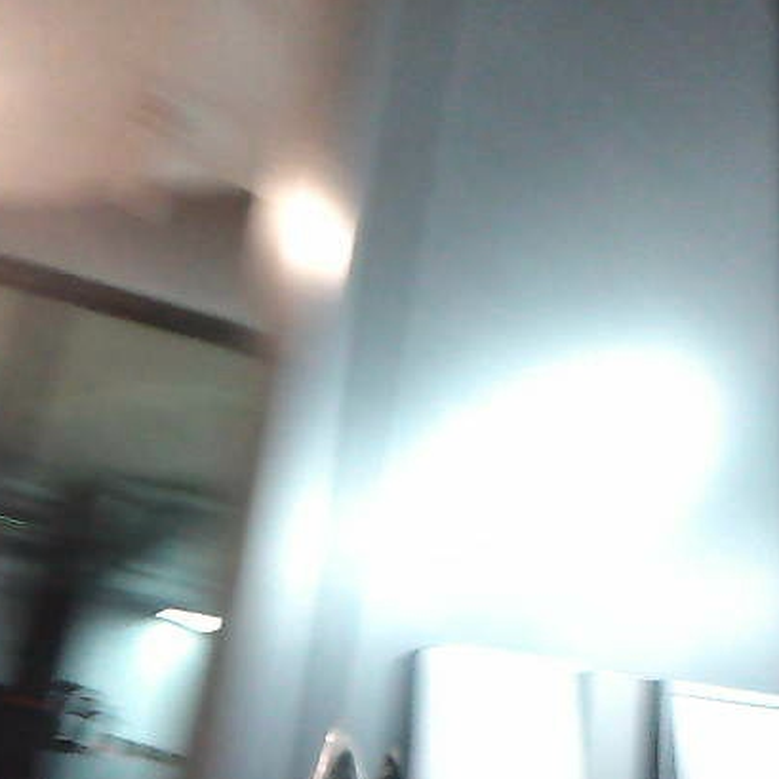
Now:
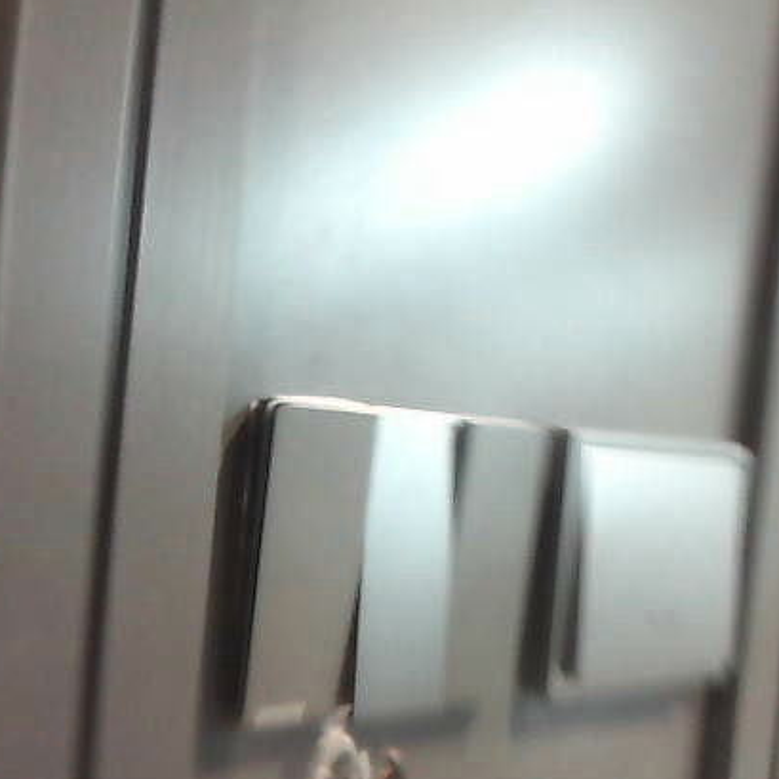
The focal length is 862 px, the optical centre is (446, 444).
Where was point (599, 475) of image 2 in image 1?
[691, 723]
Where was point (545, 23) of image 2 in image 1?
[616, 376]
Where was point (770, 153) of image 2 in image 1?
out of view
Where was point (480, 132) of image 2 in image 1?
[574, 450]
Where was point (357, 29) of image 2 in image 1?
[486, 386]
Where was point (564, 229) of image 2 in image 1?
[643, 520]
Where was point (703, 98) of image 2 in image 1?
[743, 422]
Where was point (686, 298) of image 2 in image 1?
[750, 574]
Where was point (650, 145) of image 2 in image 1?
[705, 457]
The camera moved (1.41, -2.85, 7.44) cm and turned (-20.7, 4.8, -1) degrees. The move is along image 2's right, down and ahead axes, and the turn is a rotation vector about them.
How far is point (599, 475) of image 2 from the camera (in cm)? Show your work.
Match in image 1: (691, 723)
Lens distortion: small
Corrected for the turn = (691, 723) rotated by (20.7, -4.8, 1) degrees = (602, 403)
Parallax in y = 403 − 475 = -72 px
Pixels from centre = 403 − 444 = -41 px
Depth = (focal length × move down − pixels from centre × move ahead) ÷ parallax = (862 × (-2.85) − (-41) × 7.44) ÷ (-72) = (-2456.7 − (-305.04)) ÷ (-72) = -2151.66 ÷ (-72) = 29.9 cm
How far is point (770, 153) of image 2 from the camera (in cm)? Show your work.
Match in image 1: out of view, so can't triangulate
Depth ≈ 34.7 cm
